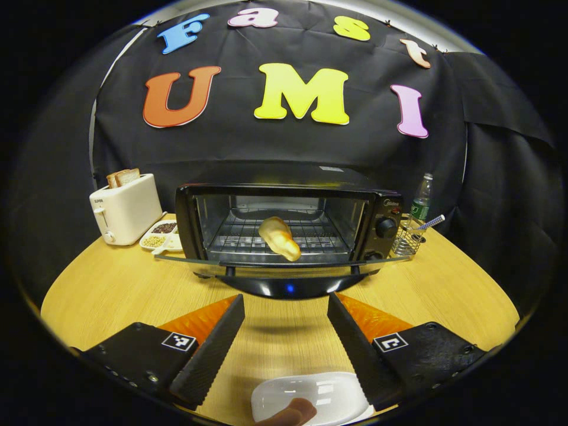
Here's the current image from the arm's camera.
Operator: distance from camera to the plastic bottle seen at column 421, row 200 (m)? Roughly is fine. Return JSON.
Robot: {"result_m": 0.44}
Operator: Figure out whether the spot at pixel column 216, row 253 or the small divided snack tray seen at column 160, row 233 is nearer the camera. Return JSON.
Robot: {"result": "spot at pixel column 216, row 253"}
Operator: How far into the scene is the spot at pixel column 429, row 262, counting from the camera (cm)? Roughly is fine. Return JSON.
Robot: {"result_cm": 34}
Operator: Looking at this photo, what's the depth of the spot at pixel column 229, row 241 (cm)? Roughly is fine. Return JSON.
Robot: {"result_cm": 34}
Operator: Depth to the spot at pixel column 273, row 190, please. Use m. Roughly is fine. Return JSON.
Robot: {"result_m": 0.23}
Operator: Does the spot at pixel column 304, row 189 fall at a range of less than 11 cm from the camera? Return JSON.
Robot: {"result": false}
